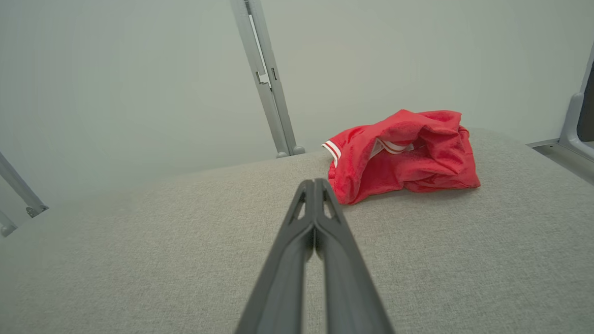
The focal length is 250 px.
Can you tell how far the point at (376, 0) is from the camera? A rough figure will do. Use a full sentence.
The camera's distance to the point at (376, 0) comes out to 0.63 m.

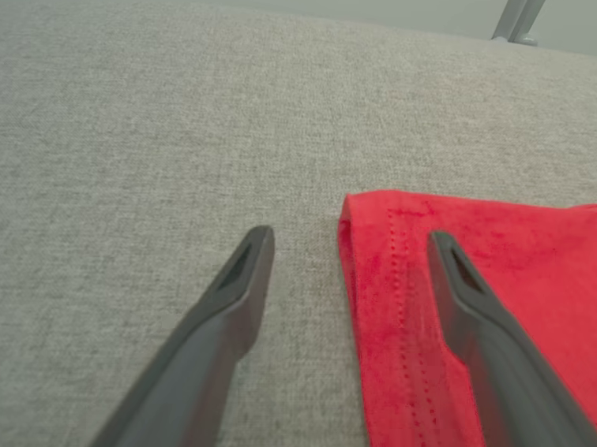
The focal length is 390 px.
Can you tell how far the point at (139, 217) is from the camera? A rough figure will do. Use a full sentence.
The camera's distance to the point at (139, 217) comes out to 0.13 m.

